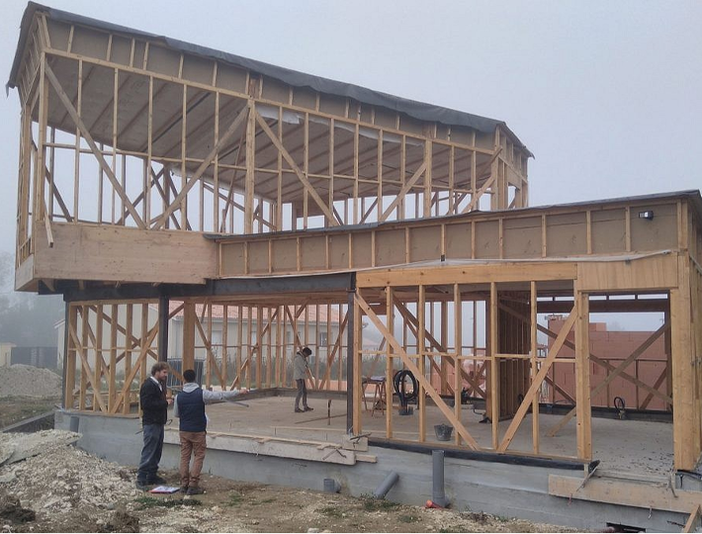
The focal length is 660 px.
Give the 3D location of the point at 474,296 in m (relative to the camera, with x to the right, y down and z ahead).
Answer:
(2.94, 0.70, 15.77)

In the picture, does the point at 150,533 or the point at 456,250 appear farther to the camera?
the point at 456,250

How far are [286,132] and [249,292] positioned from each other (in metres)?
6.09

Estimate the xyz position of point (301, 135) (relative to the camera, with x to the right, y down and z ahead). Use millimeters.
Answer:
(-1452, -3810, 19172)

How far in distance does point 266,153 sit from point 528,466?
13197 millimetres

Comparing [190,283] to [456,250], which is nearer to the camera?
[456,250]

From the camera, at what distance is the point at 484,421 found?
14.4m

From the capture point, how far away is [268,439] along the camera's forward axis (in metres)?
12.7

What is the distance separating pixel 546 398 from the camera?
77.2 ft

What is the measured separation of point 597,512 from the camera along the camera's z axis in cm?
933

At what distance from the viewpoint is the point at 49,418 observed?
21125mm

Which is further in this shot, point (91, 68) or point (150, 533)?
point (91, 68)

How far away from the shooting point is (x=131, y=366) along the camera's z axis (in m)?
16.2

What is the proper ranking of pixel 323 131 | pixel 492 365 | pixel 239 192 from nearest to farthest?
pixel 492 365, pixel 323 131, pixel 239 192

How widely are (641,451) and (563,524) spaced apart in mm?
2625

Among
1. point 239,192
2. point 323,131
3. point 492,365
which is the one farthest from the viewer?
point 239,192

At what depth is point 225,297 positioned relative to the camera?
1688cm

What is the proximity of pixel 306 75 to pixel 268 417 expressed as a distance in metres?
9.02

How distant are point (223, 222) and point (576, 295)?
12010 mm

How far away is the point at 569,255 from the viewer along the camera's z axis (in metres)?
10.5

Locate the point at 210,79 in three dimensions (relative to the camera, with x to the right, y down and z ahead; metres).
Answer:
(-3.46, -4.60, 16.19)

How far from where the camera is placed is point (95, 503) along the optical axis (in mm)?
11141

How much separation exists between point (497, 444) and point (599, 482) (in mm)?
1800
